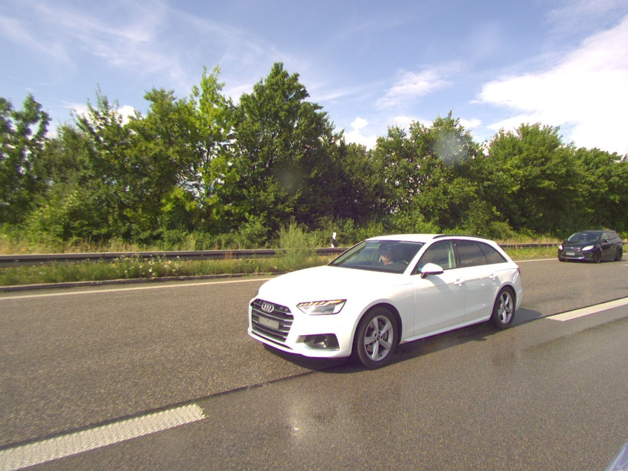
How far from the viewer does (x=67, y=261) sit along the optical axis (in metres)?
10.8

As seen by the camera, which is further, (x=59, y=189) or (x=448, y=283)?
(x=59, y=189)

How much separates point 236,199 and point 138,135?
4.61 metres

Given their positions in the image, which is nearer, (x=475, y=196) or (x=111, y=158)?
(x=111, y=158)

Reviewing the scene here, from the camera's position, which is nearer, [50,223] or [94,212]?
[50,223]

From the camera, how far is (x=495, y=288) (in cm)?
573

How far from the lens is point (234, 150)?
1790 cm

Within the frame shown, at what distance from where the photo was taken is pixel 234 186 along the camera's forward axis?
17.9m

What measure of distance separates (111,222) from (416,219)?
58.1 feet

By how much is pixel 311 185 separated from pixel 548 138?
73.9 feet

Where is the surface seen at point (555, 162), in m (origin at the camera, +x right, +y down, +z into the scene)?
(17.87, -5.16, 28.70)

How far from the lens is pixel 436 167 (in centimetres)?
2573

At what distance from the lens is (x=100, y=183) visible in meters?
15.8

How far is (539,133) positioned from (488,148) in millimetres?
5739

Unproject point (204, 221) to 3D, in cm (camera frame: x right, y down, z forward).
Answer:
(-497, -63, 1835)

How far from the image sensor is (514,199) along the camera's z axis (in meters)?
30.2

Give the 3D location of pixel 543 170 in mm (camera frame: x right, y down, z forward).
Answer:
(16752, -4568, 28451)

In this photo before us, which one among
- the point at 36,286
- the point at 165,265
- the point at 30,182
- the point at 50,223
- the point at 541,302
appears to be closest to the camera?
the point at 541,302

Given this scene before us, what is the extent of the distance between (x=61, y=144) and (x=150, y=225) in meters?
4.67

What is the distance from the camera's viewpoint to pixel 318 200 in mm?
19406

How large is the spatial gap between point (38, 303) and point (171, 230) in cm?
782

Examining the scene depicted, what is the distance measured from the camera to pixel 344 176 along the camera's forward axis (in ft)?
76.8

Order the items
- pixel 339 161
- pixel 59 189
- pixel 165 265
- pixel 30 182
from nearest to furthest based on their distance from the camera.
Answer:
pixel 165 265, pixel 59 189, pixel 30 182, pixel 339 161
